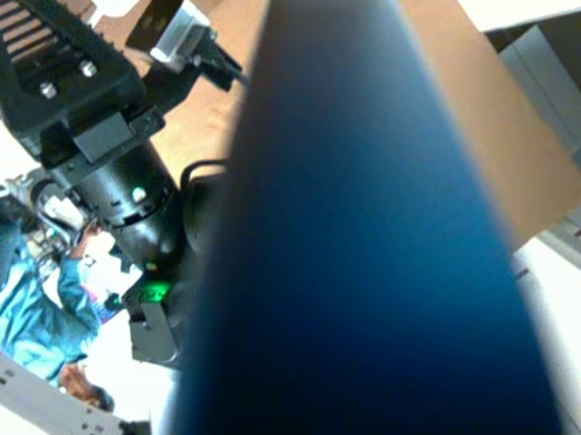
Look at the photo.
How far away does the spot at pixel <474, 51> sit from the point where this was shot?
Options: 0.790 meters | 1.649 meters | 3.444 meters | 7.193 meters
0.790 meters

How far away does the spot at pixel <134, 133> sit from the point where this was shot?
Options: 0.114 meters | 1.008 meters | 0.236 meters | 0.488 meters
0.236 meters

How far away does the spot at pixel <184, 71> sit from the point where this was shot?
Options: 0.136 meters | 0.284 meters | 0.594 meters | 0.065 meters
0.284 meters

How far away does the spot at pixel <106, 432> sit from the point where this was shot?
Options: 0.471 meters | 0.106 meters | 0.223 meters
0.471 meters

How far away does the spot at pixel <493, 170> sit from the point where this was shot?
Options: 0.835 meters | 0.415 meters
0.835 meters

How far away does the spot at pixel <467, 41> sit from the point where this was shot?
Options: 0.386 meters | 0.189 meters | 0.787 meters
0.787 meters

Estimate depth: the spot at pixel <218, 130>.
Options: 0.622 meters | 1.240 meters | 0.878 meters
0.878 meters

